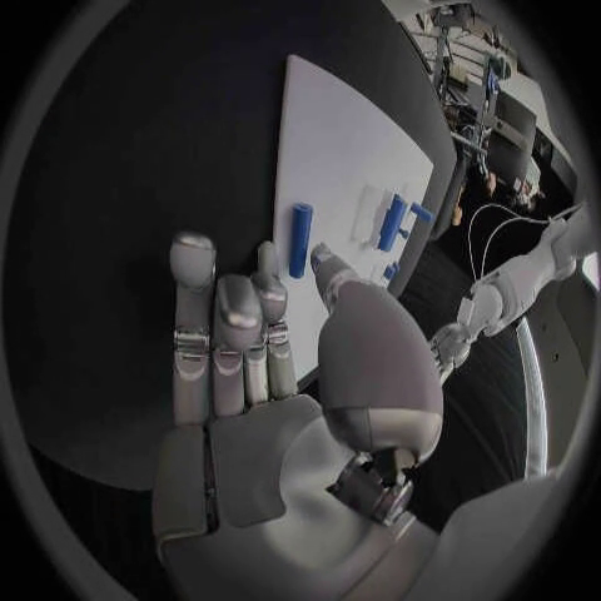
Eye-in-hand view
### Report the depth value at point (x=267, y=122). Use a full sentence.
Point (x=267, y=122) appears at a camera distance of 77 millimetres.

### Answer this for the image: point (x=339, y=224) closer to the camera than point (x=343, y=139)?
No

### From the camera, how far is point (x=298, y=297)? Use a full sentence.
Relative to the camera, point (x=298, y=297) sits at a depth of 186 millimetres.

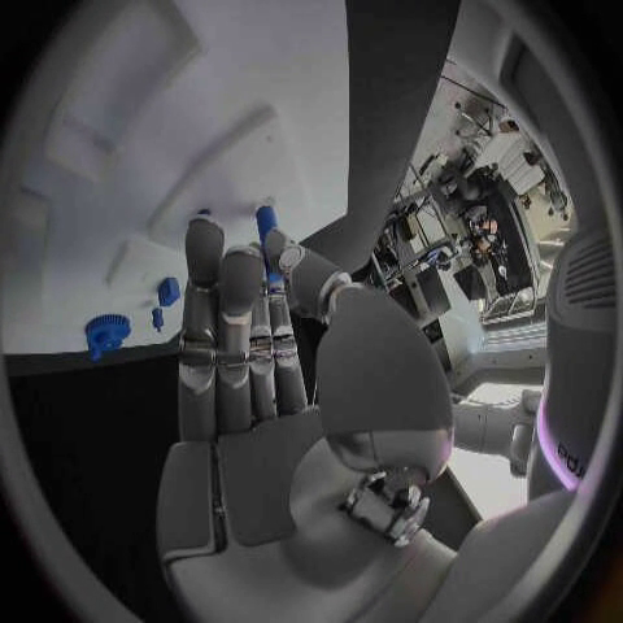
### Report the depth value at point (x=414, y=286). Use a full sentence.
Point (x=414, y=286) appears at a camera distance of 1144 millimetres.

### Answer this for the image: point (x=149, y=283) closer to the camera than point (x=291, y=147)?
No

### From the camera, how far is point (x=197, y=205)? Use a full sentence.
Relative to the camera, point (x=197, y=205) sits at a depth of 100 millimetres.

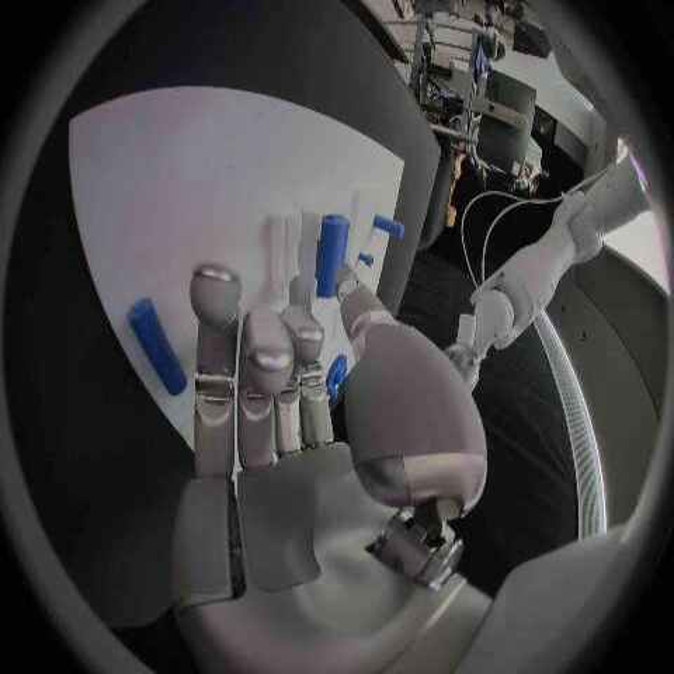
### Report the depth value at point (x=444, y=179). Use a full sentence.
Point (x=444, y=179) appears at a camera distance of 1032 millimetres.

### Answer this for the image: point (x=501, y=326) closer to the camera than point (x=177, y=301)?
No

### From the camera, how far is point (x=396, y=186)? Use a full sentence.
Relative to the camera, point (x=396, y=186) sits at a depth of 268 millimetres.

